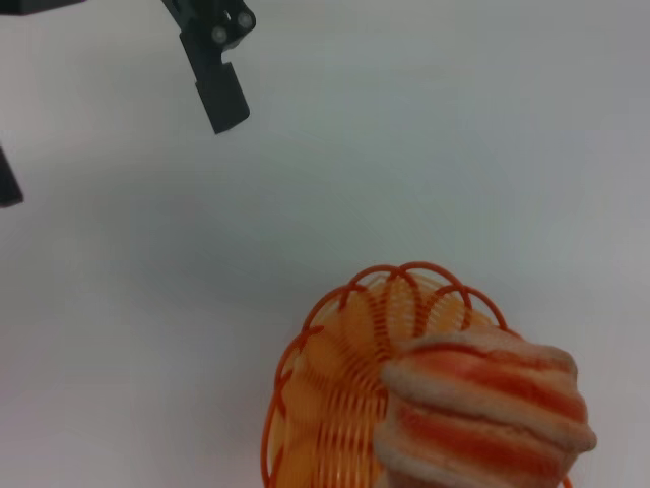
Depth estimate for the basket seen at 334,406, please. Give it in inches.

11.5

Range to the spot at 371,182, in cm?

36.9

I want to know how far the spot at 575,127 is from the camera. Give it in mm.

412

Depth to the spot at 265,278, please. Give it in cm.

33.3

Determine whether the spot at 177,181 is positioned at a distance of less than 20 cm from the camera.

No

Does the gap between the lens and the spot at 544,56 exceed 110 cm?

No

